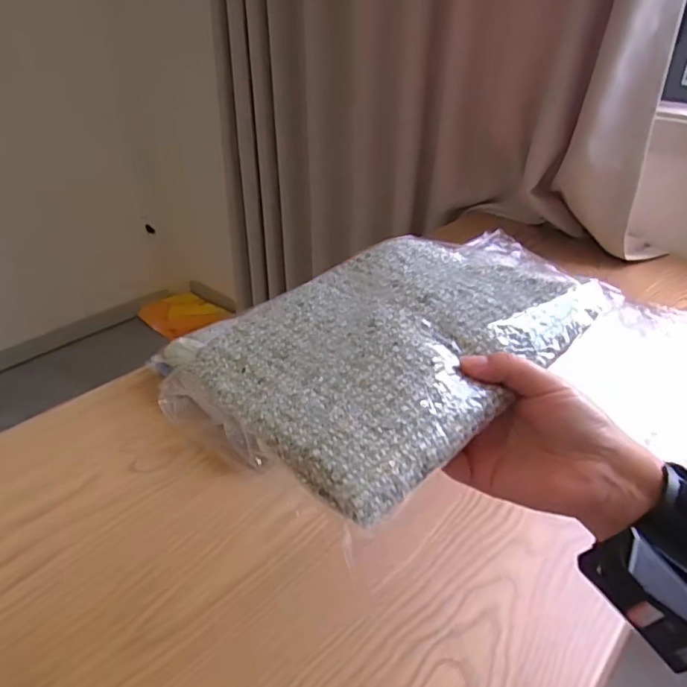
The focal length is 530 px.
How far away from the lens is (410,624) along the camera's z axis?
1.386 feet

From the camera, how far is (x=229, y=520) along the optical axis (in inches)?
19.66

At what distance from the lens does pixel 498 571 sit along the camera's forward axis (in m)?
0.469

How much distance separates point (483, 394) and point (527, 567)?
0.808 ft

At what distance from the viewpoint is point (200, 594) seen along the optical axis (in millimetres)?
444

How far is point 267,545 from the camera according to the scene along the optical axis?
476 mm

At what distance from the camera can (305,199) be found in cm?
145.9

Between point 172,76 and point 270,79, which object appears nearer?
point 270,79

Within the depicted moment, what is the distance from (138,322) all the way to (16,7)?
3.715ft

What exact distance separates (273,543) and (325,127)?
3.629 ft

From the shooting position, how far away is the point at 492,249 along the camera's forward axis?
0.875m

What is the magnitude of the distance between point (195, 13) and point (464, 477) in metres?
2.201

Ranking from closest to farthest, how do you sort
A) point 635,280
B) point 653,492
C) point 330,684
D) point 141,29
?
point 653,492
point 330,684
point 635,280
point 141,29

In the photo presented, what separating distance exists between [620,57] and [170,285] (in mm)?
1920

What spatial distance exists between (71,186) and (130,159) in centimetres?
25.4

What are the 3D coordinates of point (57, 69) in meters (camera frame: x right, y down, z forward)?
(-1.018, -0.976, 1.906)

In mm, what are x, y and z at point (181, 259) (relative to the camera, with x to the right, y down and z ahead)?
(-713, -369, 2353)

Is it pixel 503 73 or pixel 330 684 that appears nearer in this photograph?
pixel 330 684

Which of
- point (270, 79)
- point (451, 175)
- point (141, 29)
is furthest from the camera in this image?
point (141, 29)

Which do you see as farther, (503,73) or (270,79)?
(270,79)

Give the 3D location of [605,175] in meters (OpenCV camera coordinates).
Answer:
(0.457, -0.293, 0.933)

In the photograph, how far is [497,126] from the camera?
106.8 centimetres

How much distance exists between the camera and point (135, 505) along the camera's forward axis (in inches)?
20.22
